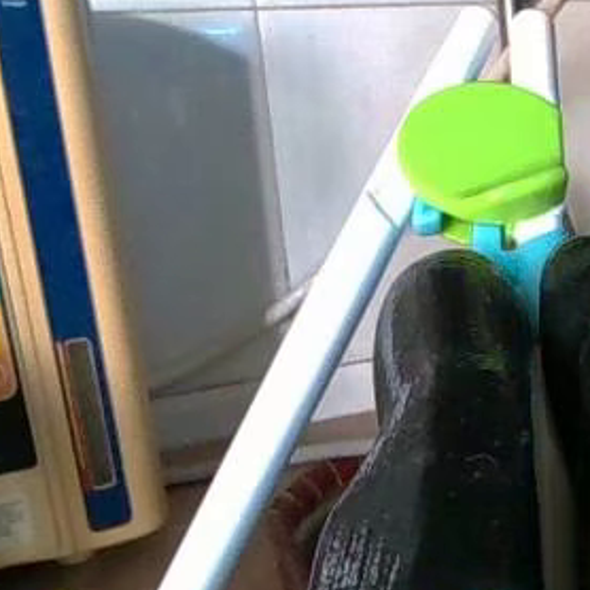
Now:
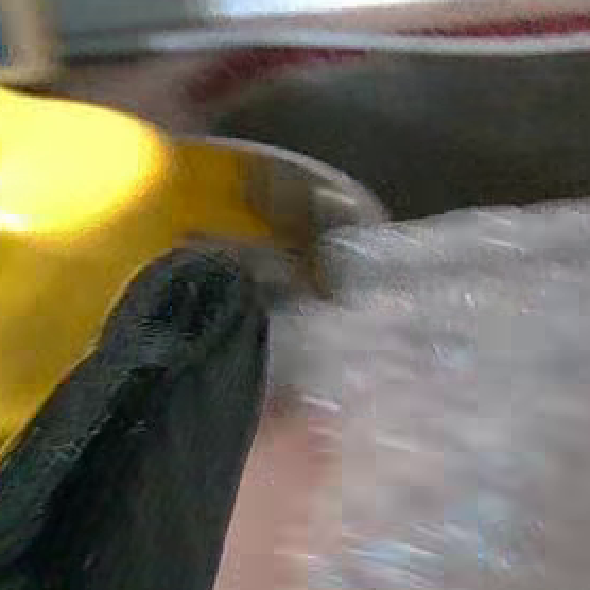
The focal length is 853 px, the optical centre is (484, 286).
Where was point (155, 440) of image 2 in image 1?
on the gripper
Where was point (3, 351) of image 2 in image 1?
out of view
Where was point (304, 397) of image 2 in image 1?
out of view
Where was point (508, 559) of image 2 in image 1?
out of view
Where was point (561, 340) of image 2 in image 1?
out of view
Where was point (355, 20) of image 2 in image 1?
hidden
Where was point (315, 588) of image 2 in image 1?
out of view
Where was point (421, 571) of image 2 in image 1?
out of view
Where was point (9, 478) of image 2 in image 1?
on the gripper
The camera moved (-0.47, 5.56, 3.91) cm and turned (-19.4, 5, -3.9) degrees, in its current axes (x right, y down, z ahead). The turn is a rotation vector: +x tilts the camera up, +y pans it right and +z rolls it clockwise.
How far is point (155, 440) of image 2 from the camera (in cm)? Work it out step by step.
In image 1: it moves with the camera, so can't triangulate
Depth ≈ 6.7 cm
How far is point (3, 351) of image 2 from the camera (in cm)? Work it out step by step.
In image 1: out of view, so can't triangulate
Depth ≈ 15.1 cm
